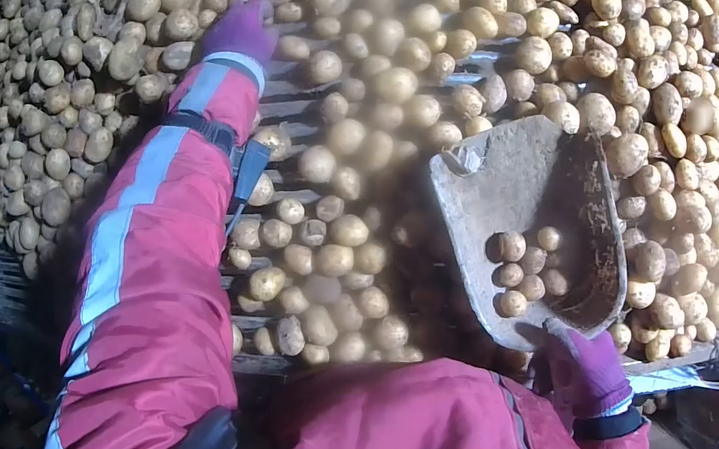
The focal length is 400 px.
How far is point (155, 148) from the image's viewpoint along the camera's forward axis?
30.6cm

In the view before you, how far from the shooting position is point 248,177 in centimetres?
40.2

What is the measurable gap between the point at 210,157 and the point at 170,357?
0.20 metres

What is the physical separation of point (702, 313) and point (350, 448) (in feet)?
1.84

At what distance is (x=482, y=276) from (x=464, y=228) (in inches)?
2.22

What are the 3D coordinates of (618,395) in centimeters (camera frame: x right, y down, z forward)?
(25.5, 17.0, 31.0)

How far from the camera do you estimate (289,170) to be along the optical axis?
0.54 meters

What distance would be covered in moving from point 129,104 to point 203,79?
0.26 m

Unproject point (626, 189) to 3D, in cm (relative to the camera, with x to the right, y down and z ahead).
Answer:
(32.1, -4.4, 40.4)

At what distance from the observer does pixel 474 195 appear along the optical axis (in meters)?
0.41

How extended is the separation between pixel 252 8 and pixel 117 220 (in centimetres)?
32.4

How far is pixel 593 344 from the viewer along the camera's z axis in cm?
34.7

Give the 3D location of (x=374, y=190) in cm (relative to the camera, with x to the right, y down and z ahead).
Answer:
(1.8, -4.2, 48.9)

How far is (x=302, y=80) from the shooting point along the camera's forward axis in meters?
0.52

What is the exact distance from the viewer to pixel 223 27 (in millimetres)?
416

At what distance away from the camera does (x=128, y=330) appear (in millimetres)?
201

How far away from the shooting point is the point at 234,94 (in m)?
0.39
